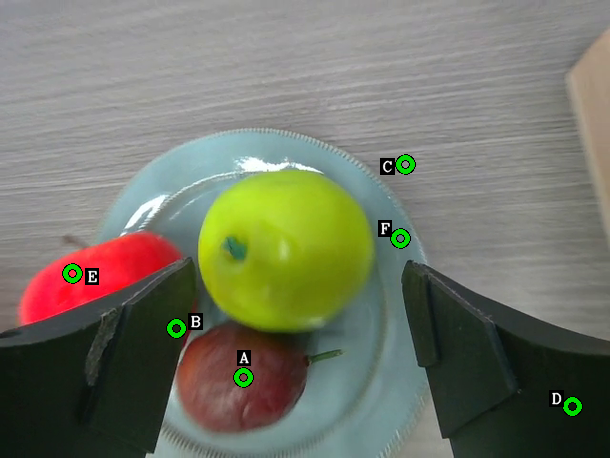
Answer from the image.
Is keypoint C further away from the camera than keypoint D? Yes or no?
Yes
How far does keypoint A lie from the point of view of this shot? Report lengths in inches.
6 inches
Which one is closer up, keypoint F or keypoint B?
Keypoint B
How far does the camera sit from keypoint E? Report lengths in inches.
6 inches
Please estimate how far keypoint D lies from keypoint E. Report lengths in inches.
7 inches
